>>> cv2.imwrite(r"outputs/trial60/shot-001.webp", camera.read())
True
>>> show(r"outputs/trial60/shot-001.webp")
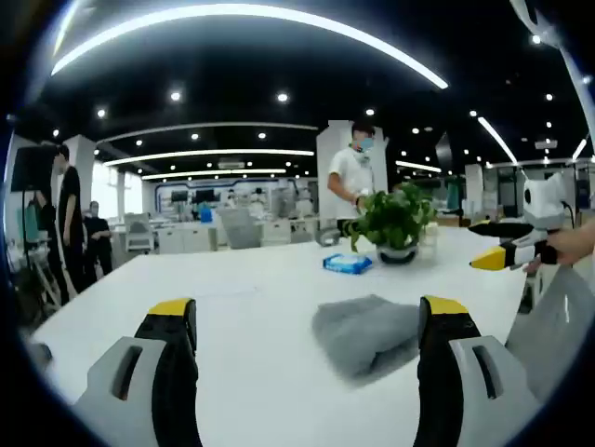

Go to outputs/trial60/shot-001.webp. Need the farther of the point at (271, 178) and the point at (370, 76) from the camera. the point at (271, 178)
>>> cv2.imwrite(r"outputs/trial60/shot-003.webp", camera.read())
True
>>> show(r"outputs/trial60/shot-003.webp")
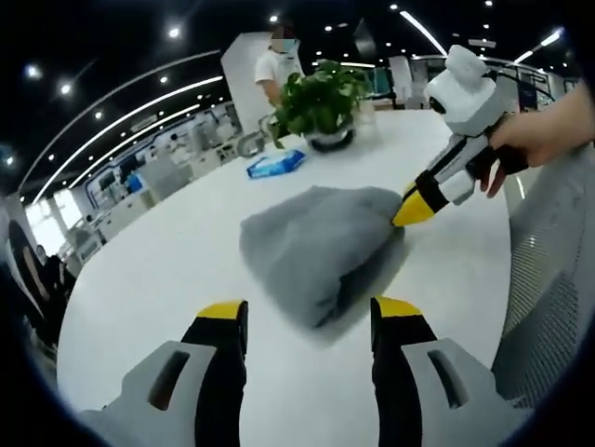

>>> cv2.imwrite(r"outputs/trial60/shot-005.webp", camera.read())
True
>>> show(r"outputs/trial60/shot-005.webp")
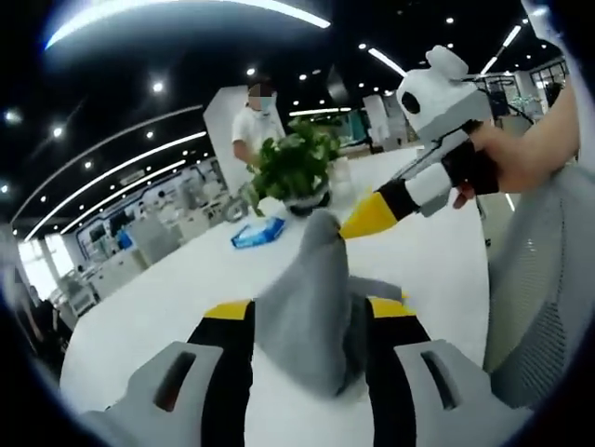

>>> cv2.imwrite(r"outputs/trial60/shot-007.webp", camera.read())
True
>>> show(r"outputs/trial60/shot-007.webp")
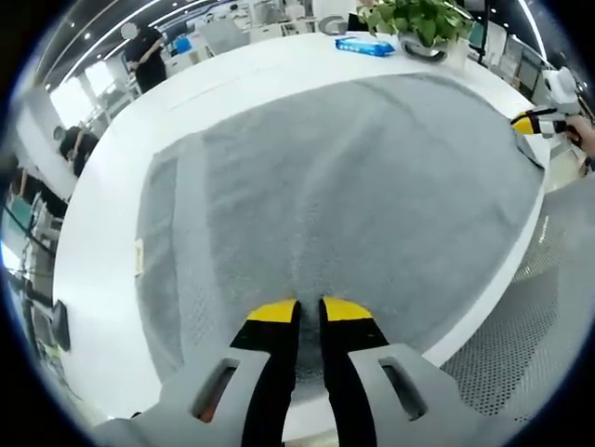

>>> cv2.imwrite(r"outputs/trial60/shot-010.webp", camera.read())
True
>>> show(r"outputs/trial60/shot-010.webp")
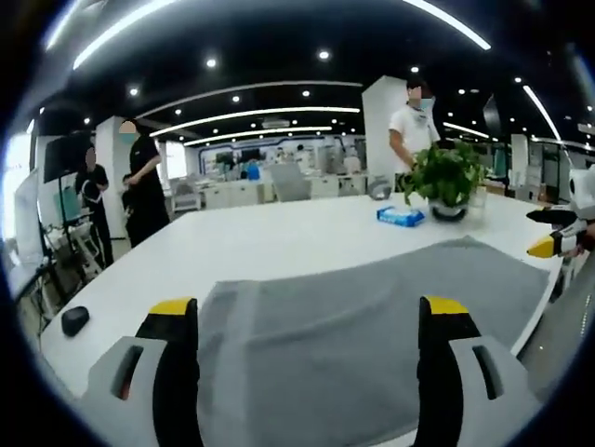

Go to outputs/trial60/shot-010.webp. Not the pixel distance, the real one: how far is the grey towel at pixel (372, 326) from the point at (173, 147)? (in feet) approx 20.8 feet
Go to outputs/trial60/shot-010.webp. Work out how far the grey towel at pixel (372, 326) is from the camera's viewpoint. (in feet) Roughly 0.8 feet from the viewpoint.
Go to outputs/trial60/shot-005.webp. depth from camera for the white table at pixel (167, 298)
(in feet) Looks like 1.4 feet.
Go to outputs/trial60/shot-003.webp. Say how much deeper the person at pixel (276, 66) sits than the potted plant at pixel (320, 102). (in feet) Depth difference is 2.2 feet.
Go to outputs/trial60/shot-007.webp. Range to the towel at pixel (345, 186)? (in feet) Looks like 0.5 feet.
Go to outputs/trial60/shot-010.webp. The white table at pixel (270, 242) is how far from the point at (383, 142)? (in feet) 11.1 feet or so.
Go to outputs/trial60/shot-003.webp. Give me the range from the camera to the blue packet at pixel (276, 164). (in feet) It's about 1.8 feet away.
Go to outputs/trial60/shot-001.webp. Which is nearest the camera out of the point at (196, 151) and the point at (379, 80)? The closer one is the point at (379, 80).
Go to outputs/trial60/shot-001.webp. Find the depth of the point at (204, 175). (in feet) Close to 17.3 feet.
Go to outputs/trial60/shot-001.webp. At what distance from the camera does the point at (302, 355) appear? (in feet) Around 1.0 feet.
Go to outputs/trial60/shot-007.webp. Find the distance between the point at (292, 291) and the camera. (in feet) 0.4 feet, roughly.
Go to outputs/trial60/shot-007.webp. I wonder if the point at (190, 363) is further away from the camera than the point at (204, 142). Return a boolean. false
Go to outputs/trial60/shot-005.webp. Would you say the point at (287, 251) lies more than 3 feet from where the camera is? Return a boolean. false
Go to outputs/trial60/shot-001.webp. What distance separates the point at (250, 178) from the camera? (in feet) Somewhere near 18.2 feet.
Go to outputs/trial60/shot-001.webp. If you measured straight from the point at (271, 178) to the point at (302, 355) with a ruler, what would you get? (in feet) That's roughly 18.3 feet.
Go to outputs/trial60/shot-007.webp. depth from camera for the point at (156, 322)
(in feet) 0.4 feet, roughly.
